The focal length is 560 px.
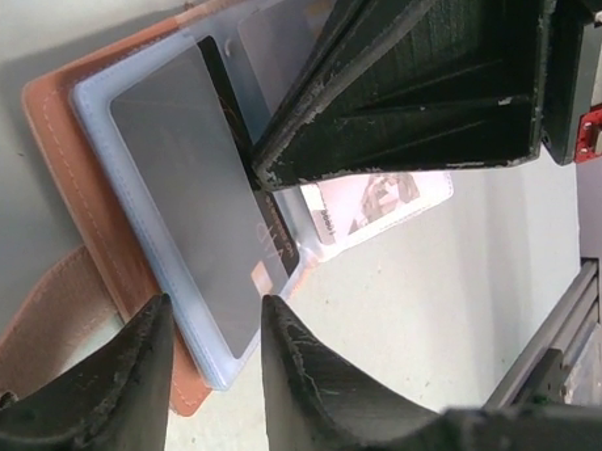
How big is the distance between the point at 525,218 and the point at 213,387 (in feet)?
1.204

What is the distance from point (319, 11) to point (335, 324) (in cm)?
12.4

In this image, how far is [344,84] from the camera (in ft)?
0.501

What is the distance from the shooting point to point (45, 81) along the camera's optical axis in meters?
0.125

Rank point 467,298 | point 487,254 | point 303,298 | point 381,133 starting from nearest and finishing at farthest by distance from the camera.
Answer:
point 381,133
point 303,298
point 467,298
point 487,254

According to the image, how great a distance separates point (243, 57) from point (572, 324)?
1.695ft

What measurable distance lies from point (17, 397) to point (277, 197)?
4.14 inches

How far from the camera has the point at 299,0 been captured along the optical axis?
189 mm

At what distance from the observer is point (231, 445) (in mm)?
188

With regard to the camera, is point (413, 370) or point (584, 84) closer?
point (584, 84)

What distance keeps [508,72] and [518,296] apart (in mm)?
335

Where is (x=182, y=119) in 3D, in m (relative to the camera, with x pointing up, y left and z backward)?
(0.030, 0.033, -0.156)

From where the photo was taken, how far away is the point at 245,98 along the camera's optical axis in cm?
18.1

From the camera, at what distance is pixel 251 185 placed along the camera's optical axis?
7.21 inches

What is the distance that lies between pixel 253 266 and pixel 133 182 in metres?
0.057

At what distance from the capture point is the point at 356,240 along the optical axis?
219mm

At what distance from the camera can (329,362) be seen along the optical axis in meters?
0.099

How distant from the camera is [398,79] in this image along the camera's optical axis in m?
0.158

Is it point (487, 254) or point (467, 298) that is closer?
point (467, 298)

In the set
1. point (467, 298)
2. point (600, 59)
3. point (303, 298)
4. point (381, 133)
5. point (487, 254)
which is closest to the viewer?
point (600, 59)

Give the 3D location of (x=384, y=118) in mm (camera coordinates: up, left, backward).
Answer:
(31, -23, -168)

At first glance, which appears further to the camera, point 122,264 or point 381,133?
point 381,133

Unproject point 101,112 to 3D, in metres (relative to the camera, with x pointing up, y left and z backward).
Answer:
(0.027, 0.048, -0.131)
